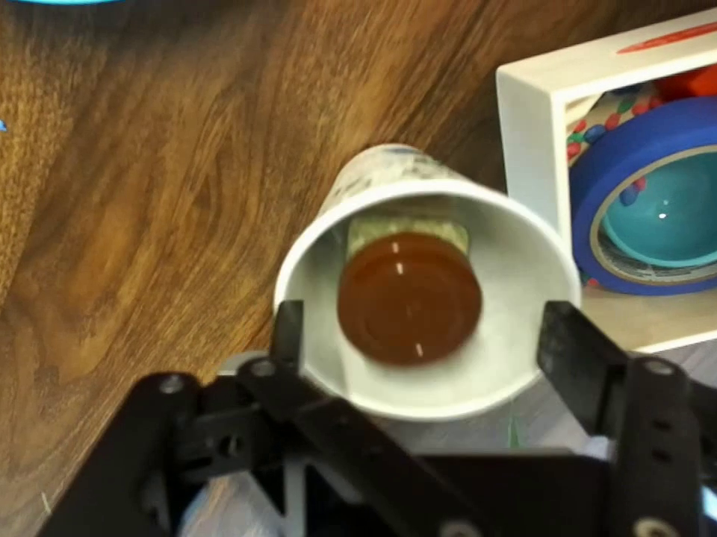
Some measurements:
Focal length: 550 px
| farther target (pixel (x=137, y=335), pixel (x=396, y=55)) | pixel (x=137, y=335) |
| camera depth of the teal scoop at (x=675, y=217) (inches) | 11 |
| closest to lens, pixel (x=41, y=126) or pixel (x=556, y=465) | pixel (x=556, y=465) |
